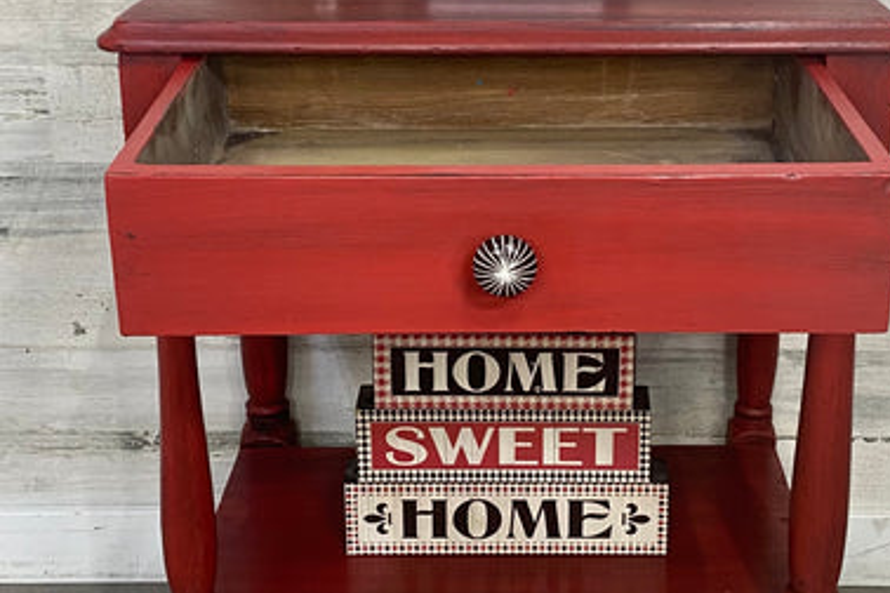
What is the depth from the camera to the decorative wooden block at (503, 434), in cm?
159.4
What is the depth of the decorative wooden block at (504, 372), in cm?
157.7
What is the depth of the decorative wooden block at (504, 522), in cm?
161.2
